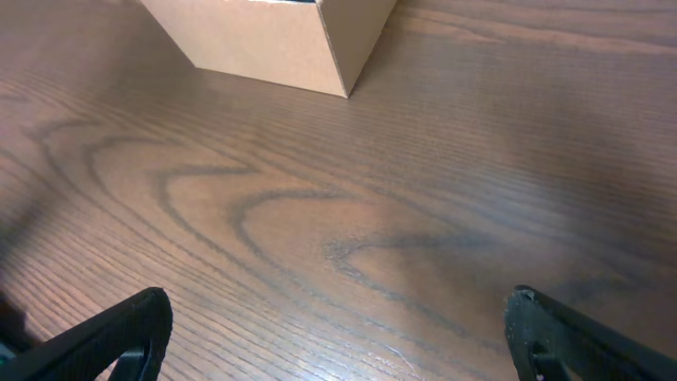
How much do the fingers need to go left or right to get in line with the box located at x=297, y=42?
(A) right 1.2 inches
(B) left 1.2 inches
Answer: (B) left 1.2 inches
Tell me how far into the scene the box located at x=297, y=42 sits, measured from the camera.
(A) 16.5 inches
(B) 10.8 inches
Answer: (B) 10.8 inches
Would you say the end effector should go up or down, in its camera view, to point directly at the box located at x=297, y=42?
(A) up
(B) down
Answer: (A) up
